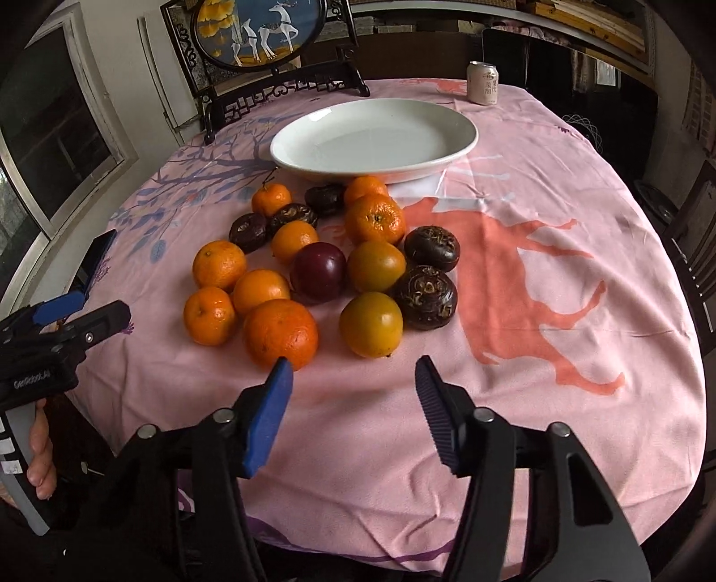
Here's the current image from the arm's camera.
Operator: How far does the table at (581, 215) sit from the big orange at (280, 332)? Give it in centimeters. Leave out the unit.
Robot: 29.3
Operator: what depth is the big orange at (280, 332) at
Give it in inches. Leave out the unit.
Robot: 5.6
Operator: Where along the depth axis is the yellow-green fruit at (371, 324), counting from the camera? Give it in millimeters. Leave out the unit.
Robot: 145
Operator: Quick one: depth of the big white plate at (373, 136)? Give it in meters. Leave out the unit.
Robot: 0.332
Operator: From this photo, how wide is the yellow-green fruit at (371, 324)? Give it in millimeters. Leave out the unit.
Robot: 36
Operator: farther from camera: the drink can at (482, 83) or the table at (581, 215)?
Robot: drink can
